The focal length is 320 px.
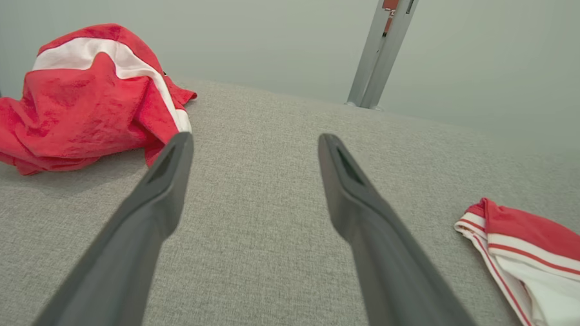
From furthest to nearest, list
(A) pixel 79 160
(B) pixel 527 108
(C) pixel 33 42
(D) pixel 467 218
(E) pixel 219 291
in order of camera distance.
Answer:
1. (B) pixel 527 108
2. (C) pixel 33 42
3. (D) pixel 467 218
4. (A) pixel 79 160
5. (E) pixel 219 291

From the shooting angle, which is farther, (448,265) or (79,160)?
(448,265)

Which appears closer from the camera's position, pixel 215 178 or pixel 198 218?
pixel 198 218

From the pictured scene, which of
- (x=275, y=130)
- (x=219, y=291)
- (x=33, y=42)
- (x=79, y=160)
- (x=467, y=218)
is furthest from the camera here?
(x=33, y=42)

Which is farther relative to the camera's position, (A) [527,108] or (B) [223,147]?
(A) [527,108]

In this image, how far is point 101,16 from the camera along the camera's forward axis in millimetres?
657

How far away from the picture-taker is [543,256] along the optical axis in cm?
26.8

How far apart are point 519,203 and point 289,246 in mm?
248

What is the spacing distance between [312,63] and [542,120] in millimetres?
586

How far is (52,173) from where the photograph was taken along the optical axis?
24.8 centimetres

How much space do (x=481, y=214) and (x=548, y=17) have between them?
65.6cm

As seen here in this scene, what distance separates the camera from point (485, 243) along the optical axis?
0.276 meters

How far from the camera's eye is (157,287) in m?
0.199

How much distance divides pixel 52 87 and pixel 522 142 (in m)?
0.584

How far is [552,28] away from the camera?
2.299ft

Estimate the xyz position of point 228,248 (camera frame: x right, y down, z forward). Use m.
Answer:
(-0.044, 0.061, 0.230)

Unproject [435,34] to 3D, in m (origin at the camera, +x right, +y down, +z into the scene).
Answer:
(0.319, -0.284, 0.707)

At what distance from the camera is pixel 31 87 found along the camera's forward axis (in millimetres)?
235

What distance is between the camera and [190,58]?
72.8 cm

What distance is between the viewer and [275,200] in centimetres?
27.5

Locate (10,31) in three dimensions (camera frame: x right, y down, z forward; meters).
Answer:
(-0.715, -0.335, 0.671)

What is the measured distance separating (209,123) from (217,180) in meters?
0.097

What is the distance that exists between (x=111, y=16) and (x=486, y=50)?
33.90 inches
